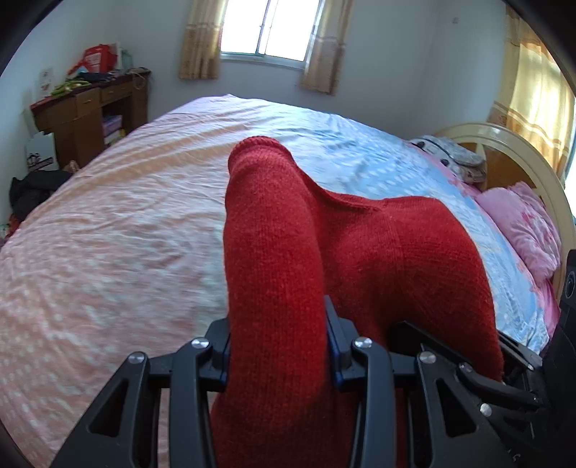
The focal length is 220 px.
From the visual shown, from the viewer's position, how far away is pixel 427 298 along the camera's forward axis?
9.5cm

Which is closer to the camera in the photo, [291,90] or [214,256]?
[214,256]

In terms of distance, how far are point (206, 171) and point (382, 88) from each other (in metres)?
2.218

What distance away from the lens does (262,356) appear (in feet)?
0.226

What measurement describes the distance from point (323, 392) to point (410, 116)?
2635mm

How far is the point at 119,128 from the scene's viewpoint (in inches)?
52.44

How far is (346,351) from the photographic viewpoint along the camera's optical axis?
0.228ft

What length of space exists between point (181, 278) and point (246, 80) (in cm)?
214.7

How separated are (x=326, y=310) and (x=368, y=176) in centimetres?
51.1

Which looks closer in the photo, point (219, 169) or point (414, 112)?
point (219, 169)

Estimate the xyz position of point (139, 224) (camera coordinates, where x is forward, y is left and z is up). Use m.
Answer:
(0.235, 0.179, 0.026)

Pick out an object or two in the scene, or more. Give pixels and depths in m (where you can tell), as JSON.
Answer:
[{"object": "bed", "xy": [119, 230], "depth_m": 0.219}, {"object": "curtained window", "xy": [266, 28]}, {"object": "curved headboard", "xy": [518, 151]}, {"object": "red sweater", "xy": [273, 259], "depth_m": 0.089}, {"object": "pink pillow", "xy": [521, 230]}, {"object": "wooden desk", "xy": [94, 115]}]

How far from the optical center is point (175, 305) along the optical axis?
0.599 ft

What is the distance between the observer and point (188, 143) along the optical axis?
16.12 inches

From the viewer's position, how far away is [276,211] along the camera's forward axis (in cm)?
10.8

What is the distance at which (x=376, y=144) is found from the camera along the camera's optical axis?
0.841 m

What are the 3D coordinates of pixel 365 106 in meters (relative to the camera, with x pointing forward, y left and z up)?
(1.770, -0.843, 1.391)
